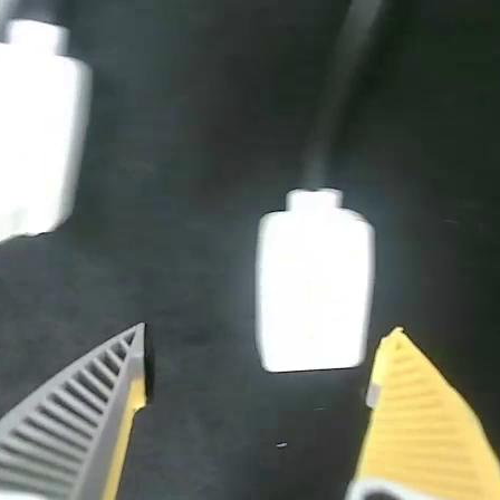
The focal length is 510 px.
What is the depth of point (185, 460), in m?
0.195
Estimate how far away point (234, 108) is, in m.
0.153
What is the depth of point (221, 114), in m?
0.154
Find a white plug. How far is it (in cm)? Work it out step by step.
Position in the image: (314, 267)
Endpoints: (315, 191), (315, 368)
Span in the image = 368 - 191 = 177 px
Actual span ≈ 5.4 cm
Depth = focal length × actual span / span in the image = 510 × 5.4 / 177 = 15.6 cm
